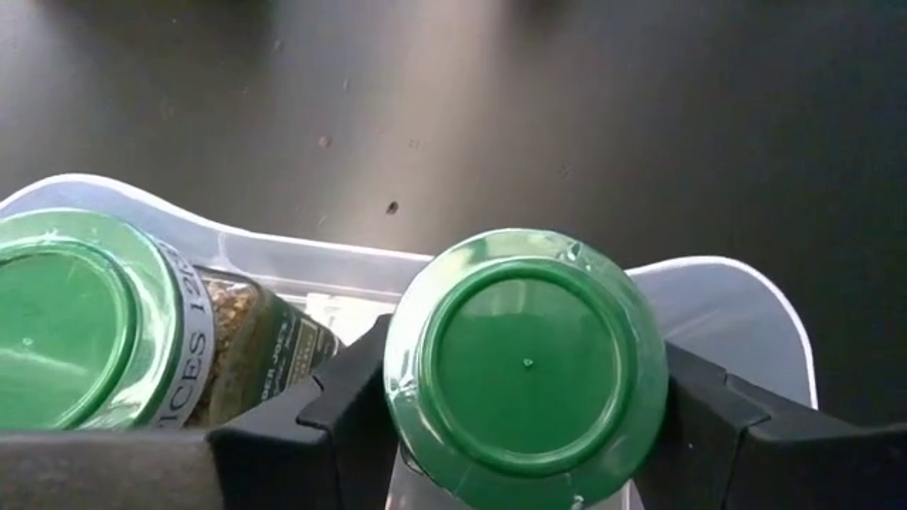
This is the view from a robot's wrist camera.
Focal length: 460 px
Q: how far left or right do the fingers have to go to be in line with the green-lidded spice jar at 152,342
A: Probably 0.057m to the left.
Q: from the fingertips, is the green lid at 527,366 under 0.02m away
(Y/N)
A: N
